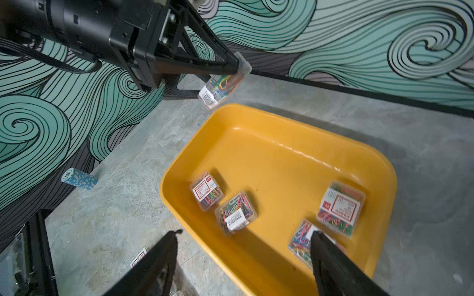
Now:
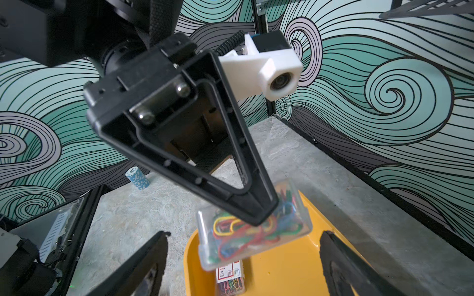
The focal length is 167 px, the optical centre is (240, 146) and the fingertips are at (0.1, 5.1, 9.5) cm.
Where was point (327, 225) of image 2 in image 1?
[271, 115]
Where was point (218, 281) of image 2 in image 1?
[199, 200]
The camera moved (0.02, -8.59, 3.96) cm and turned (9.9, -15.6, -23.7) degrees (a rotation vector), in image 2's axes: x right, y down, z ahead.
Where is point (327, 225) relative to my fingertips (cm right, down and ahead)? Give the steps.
Match in image 1: (271, 115)
Lens distortion: small, but non-square pixels can throw off triangulation
Depth by eye ≈ 27.8 cm
Right of the camera ≈ 14.5 cm
Down from the camera ≈ 12.3 cm
Offset = (right, down, depth) - fingertips = (14.5, 12.3, 27.8) - (0.1, 5.1, 9.5) = (14.4, 7.2, 18.3) cm
Between the fingers? no
